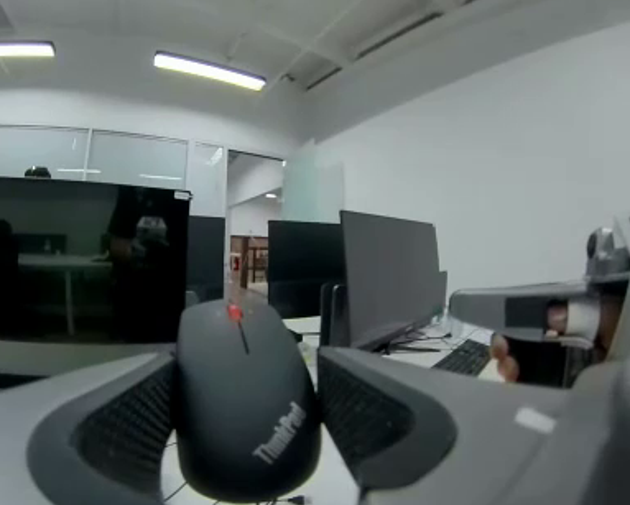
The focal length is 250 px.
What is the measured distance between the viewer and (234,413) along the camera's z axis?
90 millimetres

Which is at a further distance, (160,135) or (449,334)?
(160,135)

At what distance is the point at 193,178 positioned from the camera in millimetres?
2521

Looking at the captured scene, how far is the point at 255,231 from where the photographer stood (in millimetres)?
3431

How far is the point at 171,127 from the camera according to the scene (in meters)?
2.281

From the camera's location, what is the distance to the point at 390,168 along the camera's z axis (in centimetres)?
243.5

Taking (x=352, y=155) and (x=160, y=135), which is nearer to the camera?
(x=160, y=135)

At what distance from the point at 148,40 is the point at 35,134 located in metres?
1.738

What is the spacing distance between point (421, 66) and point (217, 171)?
2454mm

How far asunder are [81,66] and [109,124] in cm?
83.6

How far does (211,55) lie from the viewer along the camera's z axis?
2.353 metres

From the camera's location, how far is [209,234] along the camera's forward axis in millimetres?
724

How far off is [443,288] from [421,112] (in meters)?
1.789

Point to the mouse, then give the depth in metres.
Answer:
(245, 392), 0.096 metres

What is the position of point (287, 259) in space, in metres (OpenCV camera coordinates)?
(-0.097, 0.024, 0.883)

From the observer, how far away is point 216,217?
0.738m

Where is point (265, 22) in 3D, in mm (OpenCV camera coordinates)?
(-342, -2342, 1924)

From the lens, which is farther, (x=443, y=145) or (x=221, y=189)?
(x=221, y=189)
